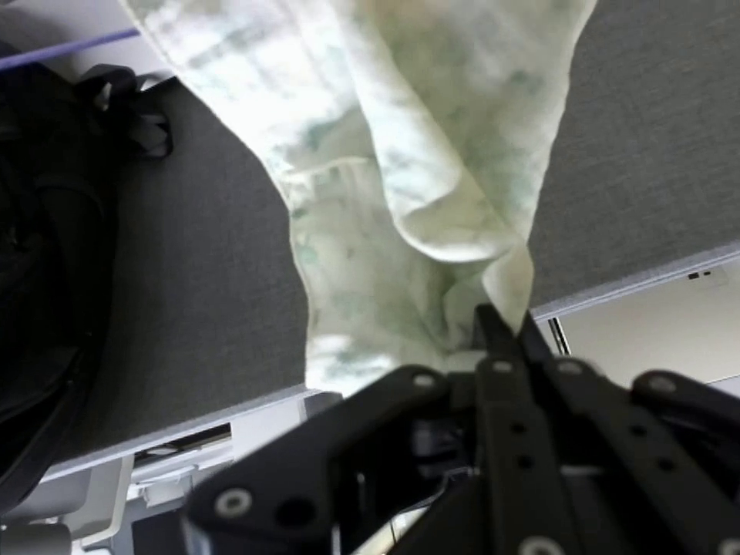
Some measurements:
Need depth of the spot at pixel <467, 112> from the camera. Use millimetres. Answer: 177 mm
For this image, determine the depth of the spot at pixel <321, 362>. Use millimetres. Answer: 184 mm
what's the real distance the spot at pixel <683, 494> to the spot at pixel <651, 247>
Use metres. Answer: 0.451 m
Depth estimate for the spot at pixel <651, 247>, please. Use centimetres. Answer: 47.9 cm
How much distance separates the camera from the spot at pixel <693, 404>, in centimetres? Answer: 11.0 cm
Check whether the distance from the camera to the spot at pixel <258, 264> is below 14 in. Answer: Nope
